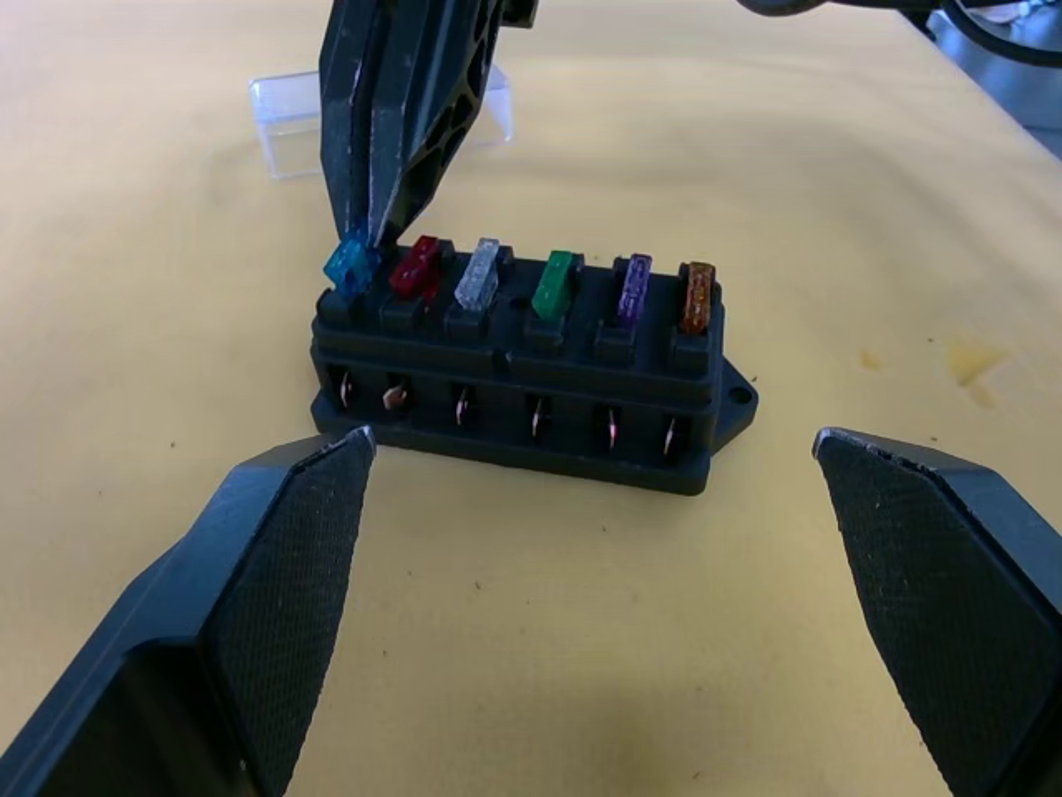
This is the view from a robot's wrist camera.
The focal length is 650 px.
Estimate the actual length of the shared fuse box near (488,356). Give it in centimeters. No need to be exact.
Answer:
11cm.
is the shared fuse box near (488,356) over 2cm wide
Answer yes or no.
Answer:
Yes.
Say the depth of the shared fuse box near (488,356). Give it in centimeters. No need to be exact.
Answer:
14cm.
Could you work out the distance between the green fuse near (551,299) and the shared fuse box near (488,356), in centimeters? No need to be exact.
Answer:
2cm.
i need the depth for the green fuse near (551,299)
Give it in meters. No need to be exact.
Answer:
0.14m.
